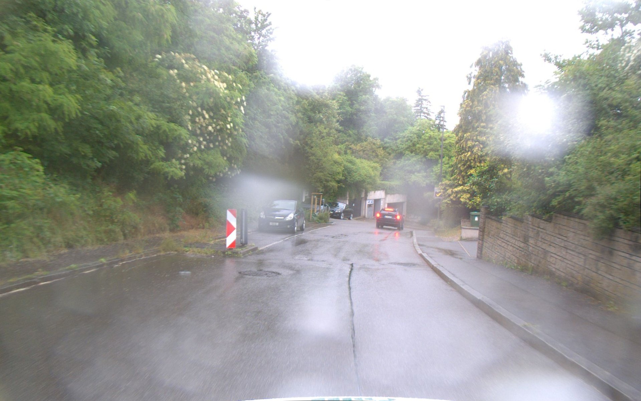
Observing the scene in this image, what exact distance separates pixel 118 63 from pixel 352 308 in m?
13.0

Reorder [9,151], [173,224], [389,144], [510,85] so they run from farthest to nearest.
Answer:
[389,144] → [510,85] → [173,224] → [9,151]

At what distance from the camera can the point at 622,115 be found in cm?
1011

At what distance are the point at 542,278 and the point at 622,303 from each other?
9.31 ft

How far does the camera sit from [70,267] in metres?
9.89

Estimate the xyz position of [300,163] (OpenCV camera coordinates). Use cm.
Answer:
(-177, -224, 3758)

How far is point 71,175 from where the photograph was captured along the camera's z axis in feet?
45.0

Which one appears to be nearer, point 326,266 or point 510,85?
point 326,266

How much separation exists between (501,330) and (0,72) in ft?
35.1

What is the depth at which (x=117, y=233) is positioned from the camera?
1399cm

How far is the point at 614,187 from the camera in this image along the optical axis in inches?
325

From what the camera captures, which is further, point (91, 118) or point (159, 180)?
point (159, 180)

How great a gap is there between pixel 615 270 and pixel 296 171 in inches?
1209

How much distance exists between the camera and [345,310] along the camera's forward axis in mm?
7652

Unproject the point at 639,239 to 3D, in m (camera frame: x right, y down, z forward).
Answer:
(4.42, 0.57, 7.60)

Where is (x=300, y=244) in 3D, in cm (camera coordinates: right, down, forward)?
(-68, 122, 1470)

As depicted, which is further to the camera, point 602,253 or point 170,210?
point 170,210

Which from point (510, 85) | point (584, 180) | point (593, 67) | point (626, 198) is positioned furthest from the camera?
point (510, 85)

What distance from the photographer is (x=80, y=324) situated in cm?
1334

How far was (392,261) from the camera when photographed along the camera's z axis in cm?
1449

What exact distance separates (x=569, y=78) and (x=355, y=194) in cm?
4656

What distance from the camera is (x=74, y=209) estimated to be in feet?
38.7

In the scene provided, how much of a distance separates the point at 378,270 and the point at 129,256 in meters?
5.64
